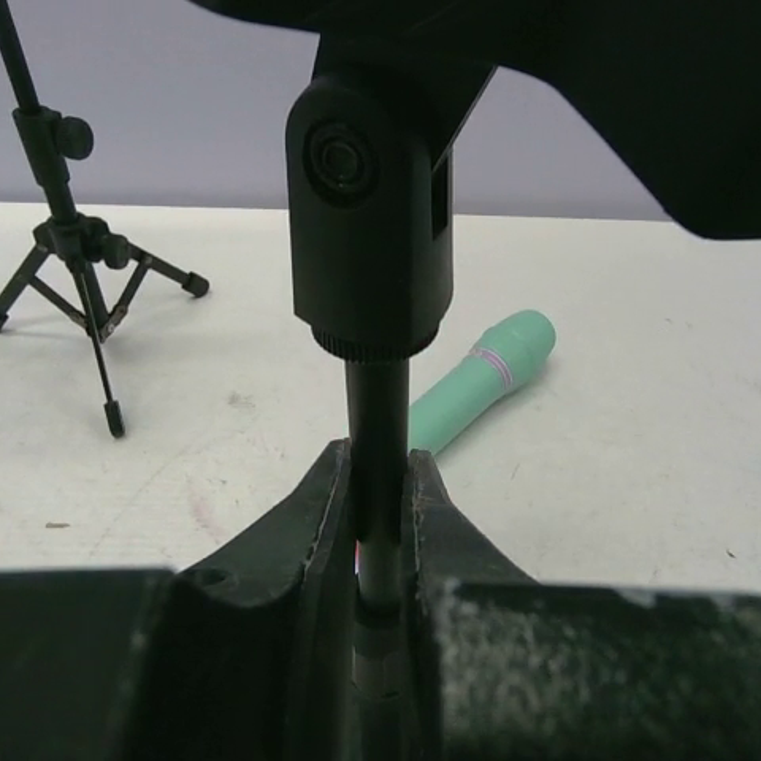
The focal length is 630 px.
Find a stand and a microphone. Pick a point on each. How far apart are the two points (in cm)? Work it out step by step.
Stand: pixel (80, 238), depth ≈ 36.9 cm
Microphone: pixel (512, 349), depth ≈ 41.3 cm
Difference across the image ≈ 27.3 cm
Depth difference = 41.3 - 36.9 = 4.4 cm
Distance = √(difference across the image² + depth difference²) = √(27.3² + 4.4²) = 27.7 cm
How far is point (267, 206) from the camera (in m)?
0.61
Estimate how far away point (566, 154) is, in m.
0.60
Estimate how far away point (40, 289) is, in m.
0.41
